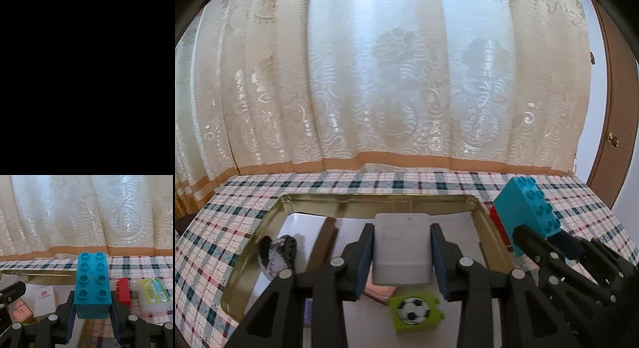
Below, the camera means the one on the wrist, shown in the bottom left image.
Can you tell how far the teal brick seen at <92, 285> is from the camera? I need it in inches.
4
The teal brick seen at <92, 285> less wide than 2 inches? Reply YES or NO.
YES
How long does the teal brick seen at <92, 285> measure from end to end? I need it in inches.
3
